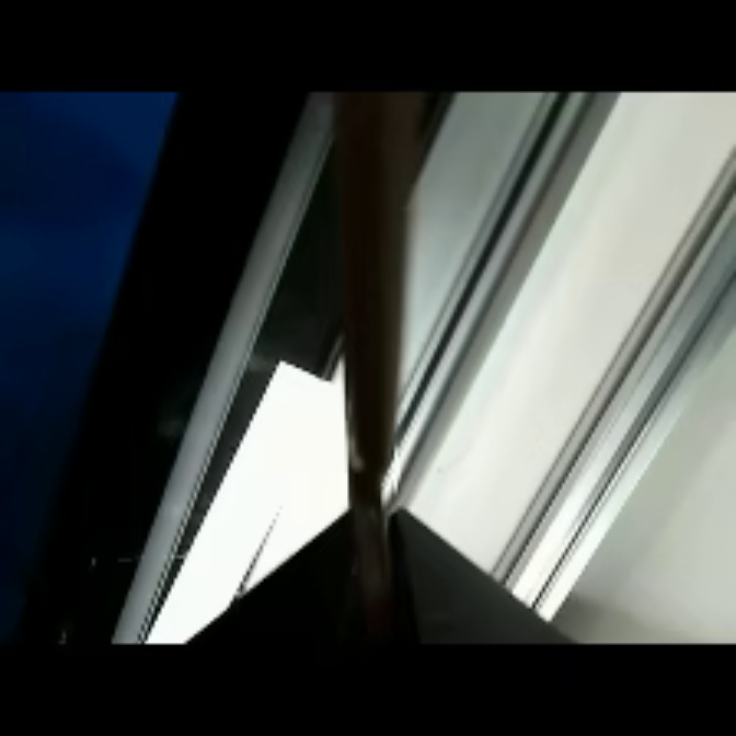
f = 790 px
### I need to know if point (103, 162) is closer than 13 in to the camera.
Yep.

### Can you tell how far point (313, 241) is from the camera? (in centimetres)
27.0 cm.

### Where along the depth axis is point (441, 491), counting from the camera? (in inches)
11.6 in.

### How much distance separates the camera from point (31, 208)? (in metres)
0.260 m.

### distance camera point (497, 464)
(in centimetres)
29.1 cm.

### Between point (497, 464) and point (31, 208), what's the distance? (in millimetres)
185 mm.

